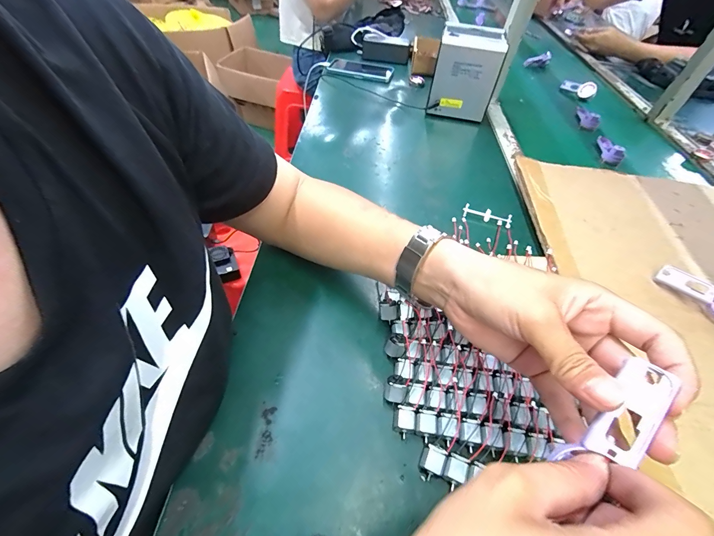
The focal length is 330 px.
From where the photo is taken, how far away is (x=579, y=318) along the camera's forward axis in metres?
0.214

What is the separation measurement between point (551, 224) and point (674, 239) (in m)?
0.177

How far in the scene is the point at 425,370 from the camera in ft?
1.072

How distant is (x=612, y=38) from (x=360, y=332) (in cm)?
143.4

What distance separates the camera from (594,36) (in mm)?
1182

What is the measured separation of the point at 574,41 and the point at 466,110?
0.990 metres

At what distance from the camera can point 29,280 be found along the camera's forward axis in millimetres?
160

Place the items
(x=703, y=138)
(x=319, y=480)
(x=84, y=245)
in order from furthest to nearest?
(x=703, y=138) → (x=319, y=480) → (x=84, y=245)

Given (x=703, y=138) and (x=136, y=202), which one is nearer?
(x=136, y=202)

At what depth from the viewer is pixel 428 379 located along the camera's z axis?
322mm

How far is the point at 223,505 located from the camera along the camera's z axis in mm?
262

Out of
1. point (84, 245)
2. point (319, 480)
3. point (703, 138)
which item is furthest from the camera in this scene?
point (703, 138)

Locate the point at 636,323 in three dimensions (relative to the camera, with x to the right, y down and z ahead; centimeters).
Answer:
(16.5, 3.3, 19.2)

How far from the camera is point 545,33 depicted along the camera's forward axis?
1375 mm

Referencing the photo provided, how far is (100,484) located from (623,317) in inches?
12.97

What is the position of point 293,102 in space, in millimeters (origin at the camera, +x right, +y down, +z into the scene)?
(-288, -753, 1484)

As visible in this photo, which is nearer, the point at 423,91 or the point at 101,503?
the point at 101,503

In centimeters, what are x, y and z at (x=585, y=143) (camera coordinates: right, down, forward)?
(54.3, -29.6, 77.4)

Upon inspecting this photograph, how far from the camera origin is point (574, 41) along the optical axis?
1.258 m

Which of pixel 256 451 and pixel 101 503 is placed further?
pixel 256 451

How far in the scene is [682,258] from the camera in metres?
0.446

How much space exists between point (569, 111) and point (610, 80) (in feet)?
1.194

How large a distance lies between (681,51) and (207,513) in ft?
5.886
